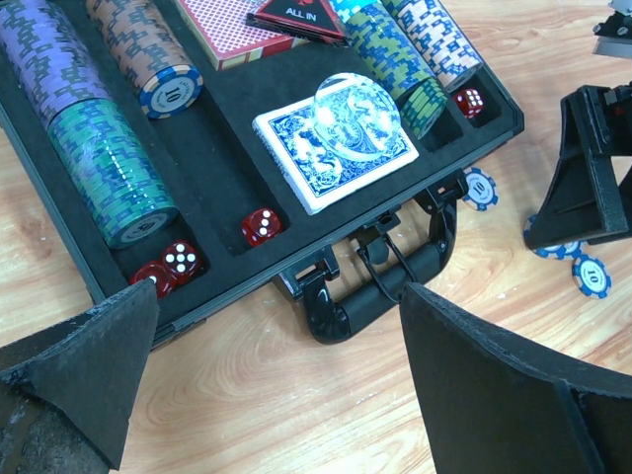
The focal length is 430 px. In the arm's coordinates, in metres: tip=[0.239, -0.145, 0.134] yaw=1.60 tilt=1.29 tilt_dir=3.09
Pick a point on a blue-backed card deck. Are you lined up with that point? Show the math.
Blue-backed card deck: pixel (325, 177)
Where the gripper would land, going straight down: (225, 343)
Error right in the image ≈ 0.044 m
Error up in the image ≈ 0.089 m
Image right, in the arm's axes = (cos(yaw), sin(yaw)) = (cos(1.60), sin(1.60)) = (-0.029, 1.000)
Image up, in the arm's axes = (-sin(yaw), cos(yaw)) = (-1.000, -0.029)
Move = error right * image right + error up * image up = 0.044 * (-0.029, 1.000) + 0.089 * (-1.000, -0.029) = (-0.090, 0.041) m
New position = tip + move = (0.239, -0.145) + (-0.090, 0.041) = (0.149, -0.104) m
Length of the move = sqrt((-0.090)^2 + 0.041^2) = 0.099 m
Lined up (within 0.02 m)? 0.099 >= 0.02, so no
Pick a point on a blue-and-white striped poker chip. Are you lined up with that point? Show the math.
Blue-and-white striped poker chip: pixel (592, 278)
Where the gripper would land, going straight down: (225, 343)
Error right in the image ≈ 0.312 m
Error up in the image ≈ 0.069 m
Image right, in the arm's axes = (cos(yaw), sin(yaw)) = (cos(1.60), sin(1.60)) = (-0.029, 1.000)
Image up, in the arm's axes = (-sin(yaw), cos(yaw)) = (-1.000, -0.029)
Move = error right * image right + error up * image up = 0.312 * (-0.029, 1.000) + 0.069 * (-1.000, -0.029) = (-0.078, 0.310) m
New position = tip + move = (0.239, -0.145) + (-0.078, 0.310) = (0.161, 0.165) m
Length of the move = sqrt((-0.078)^2 + 0.310^2) = 0.320 m
Lined up (within 0.02 m)? 0.320 >= 0.02, so no
